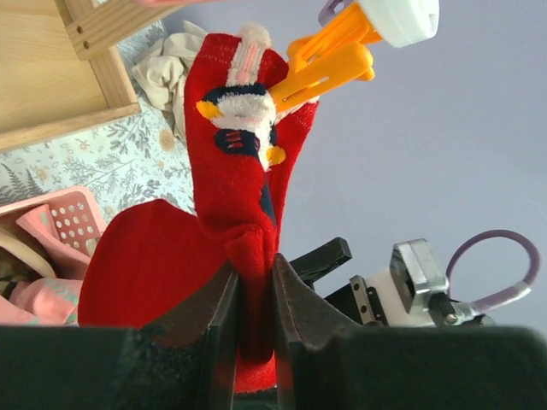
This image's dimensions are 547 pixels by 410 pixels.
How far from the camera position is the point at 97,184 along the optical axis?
0.525 m

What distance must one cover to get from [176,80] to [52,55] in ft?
0.651

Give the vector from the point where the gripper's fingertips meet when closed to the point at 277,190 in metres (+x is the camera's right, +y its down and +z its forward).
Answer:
(0.008, -0.027, 0.005)

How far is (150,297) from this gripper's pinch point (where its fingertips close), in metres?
0.052

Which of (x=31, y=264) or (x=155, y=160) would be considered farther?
(x=155, y=160)

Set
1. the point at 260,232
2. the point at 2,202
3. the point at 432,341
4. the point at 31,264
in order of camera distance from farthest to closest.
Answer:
the point at 2,202 > the point at 31,264 > the point at 260,232 > the point at 432,341

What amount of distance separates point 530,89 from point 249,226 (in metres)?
0.668

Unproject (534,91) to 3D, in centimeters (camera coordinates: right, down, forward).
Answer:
(42.3, -18.4, 60.4)

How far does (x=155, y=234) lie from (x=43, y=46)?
45.9 cm

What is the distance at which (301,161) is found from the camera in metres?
0.802

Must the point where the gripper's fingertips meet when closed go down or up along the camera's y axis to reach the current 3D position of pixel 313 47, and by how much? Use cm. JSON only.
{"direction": "up", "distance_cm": 9.0}

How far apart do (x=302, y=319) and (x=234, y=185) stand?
2.64 inches

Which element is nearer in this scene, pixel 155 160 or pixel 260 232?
pixel 260 232

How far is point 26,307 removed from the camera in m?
0.357

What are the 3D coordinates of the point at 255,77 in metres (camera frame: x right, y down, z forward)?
(-0.007, -0.052, 0.150)

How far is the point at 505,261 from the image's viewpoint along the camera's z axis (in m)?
0.722

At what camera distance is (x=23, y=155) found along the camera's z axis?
1.430ft

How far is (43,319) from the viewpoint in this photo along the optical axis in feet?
1.179

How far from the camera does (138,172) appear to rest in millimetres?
600

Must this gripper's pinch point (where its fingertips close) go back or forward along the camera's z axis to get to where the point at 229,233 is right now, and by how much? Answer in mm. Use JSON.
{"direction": "back", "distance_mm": 18}

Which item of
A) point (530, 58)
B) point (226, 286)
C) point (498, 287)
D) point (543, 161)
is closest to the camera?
point (226, 286)

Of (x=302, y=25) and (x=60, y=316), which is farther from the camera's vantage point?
(x=302, y=25)

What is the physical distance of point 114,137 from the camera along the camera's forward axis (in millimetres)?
566

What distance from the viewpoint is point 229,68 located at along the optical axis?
150 millimetres

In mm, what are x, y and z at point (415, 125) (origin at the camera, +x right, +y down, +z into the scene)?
(265, -148, 693)

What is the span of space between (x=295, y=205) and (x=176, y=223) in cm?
69.3

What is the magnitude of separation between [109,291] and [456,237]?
727 millimetres
